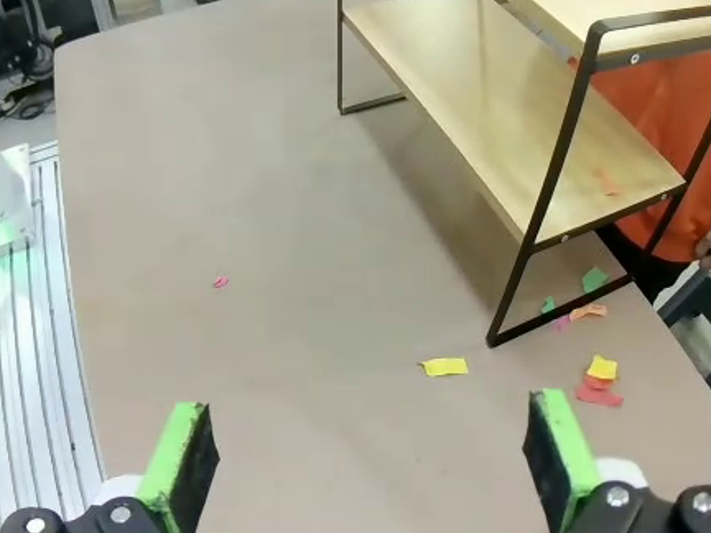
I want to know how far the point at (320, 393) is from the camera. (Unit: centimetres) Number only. 56.3
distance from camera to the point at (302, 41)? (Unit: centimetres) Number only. 91.3
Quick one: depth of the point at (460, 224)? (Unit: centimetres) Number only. 69.2
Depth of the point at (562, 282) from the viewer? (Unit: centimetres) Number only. 64.6
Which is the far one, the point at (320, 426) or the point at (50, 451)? point at (50, 451)
